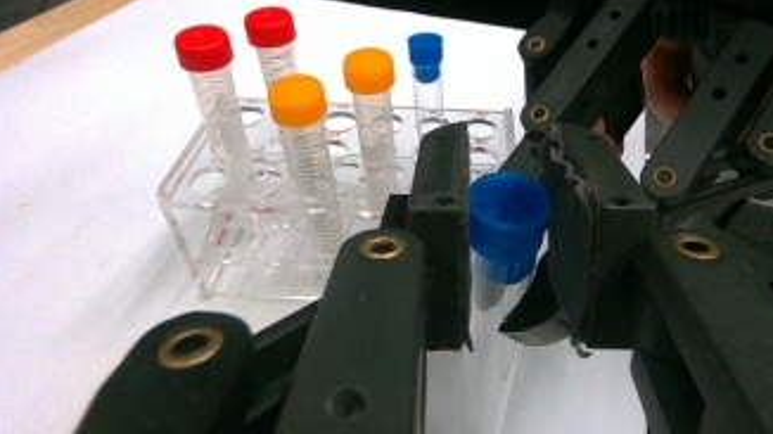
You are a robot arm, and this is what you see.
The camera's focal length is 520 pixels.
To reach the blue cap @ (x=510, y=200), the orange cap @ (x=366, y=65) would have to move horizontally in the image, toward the right.
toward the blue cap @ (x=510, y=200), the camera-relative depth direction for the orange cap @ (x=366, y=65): closer
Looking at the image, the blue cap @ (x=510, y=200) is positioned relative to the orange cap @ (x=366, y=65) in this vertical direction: down.
